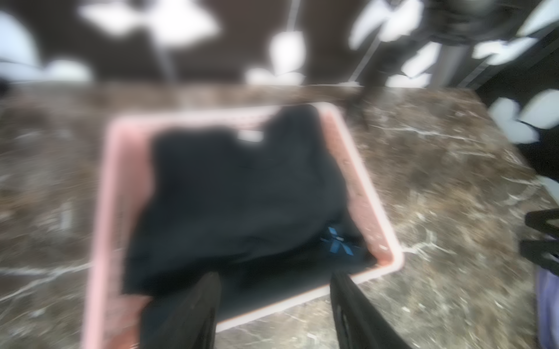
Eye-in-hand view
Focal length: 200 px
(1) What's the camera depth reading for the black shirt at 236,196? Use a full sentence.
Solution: The black shirt at 236,196 is at a depth of 27.4 cm.
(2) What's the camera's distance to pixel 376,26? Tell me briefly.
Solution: Looking through the camera, pixel 376,26 is about 40.2 cm away.
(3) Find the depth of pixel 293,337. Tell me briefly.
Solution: Pixel 293,337 appears at a camera distance of 26.4 cm.
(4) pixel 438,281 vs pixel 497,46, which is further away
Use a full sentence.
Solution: Depth comparison of pixel 438,281 and pixel 497,46: the farther is pixel 497,46.
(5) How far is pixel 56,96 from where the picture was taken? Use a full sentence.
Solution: The distance from the camera to pixel 56,96 comes out to 34.5 cm.
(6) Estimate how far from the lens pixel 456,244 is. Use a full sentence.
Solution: Seen from the camera, pixel 456,244 lies at a depth of 36.8 cm.
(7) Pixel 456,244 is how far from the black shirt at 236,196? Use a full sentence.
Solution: The black shirt at 236,196 and pixel 456,244 sit about 41.8 cm from each other.
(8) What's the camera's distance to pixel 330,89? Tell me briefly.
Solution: The range from the camera to pixel 330,89 is 49.0 cm.
